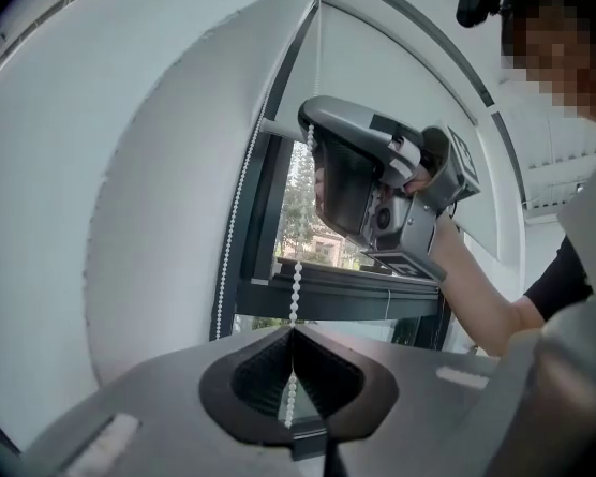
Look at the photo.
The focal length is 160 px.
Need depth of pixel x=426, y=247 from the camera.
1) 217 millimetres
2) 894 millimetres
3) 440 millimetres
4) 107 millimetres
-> 4
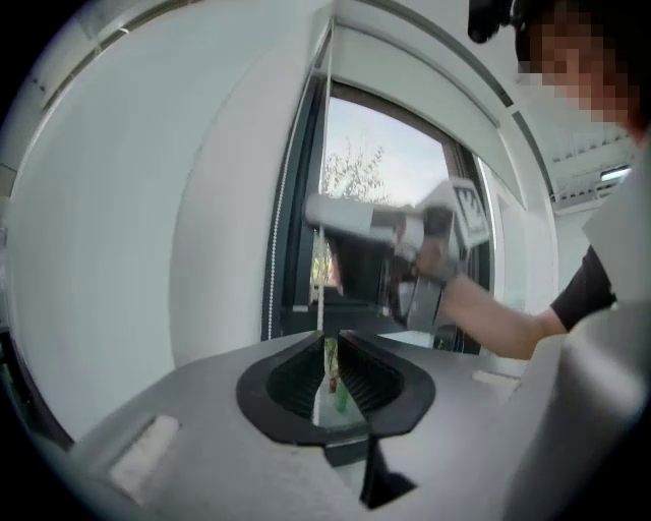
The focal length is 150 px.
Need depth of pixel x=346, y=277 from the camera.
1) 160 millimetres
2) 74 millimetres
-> 1
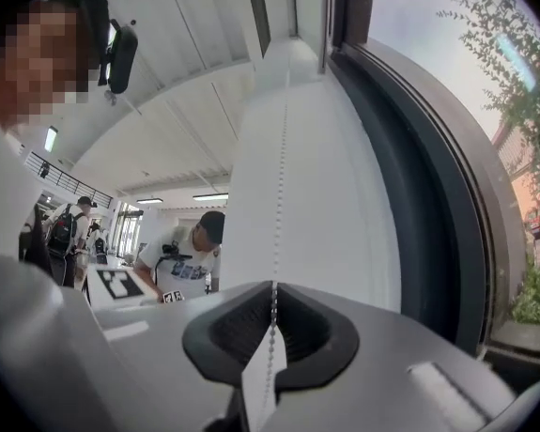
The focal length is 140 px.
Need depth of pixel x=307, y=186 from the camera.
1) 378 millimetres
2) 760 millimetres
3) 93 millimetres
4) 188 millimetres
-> 4
